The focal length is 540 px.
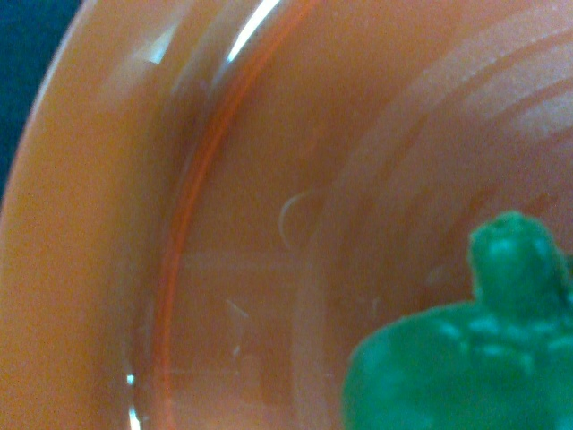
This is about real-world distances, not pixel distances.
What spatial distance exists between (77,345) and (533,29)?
80mm

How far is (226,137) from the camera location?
0.271 ft

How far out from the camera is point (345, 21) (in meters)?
0.082

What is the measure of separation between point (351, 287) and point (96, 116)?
0.142ft

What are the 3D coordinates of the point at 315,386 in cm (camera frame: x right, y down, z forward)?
(0.4, 2.6, 8.3)

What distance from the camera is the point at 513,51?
0.082 metres

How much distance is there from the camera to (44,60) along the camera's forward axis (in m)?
0.085

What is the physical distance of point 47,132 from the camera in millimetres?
66

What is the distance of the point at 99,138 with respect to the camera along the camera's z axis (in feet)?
0.232

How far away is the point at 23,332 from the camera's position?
0.222ft

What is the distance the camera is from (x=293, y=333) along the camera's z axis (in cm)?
8.3

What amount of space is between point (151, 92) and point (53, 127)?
0.014 metres

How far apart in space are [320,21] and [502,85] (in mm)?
29

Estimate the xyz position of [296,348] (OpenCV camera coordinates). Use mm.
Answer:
(1, 20, 83)

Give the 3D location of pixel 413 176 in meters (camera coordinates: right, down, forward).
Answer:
(0.019, -0.006, 0.083)

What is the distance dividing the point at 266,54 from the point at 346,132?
17 millimetres

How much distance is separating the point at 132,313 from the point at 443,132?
54 mm

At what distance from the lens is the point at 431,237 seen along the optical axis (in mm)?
82
